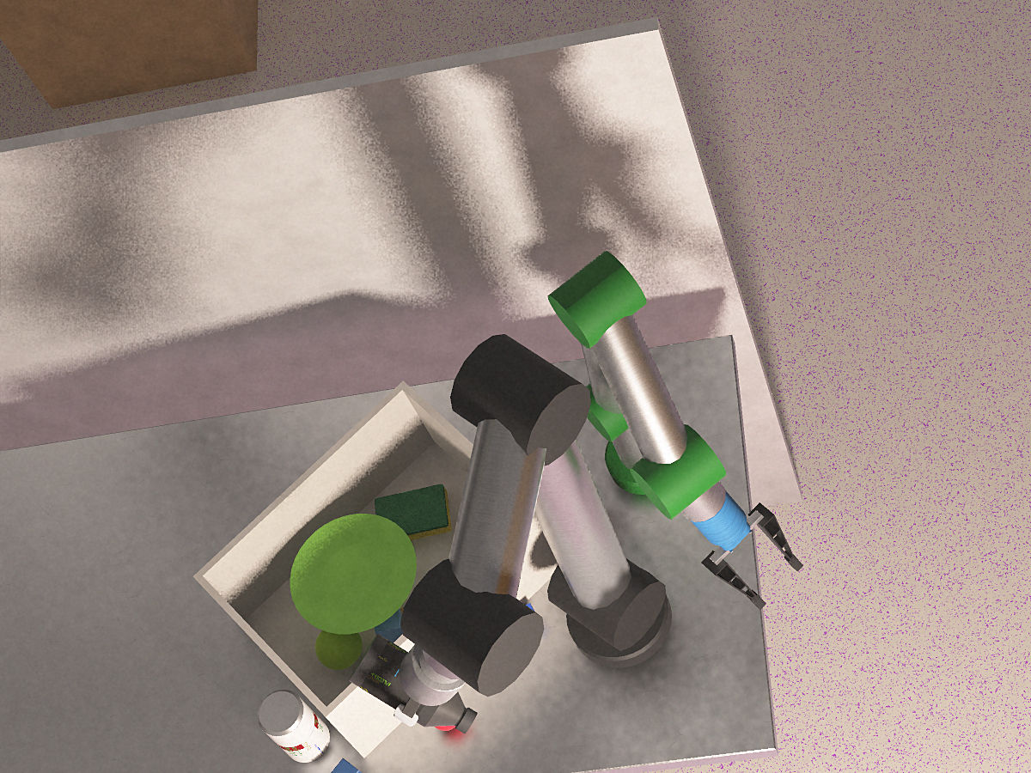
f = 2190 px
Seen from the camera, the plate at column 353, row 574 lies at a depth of 307 centimeters.
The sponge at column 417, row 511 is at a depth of 315 centimeters.
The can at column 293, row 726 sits 293 centimeters from the camera.
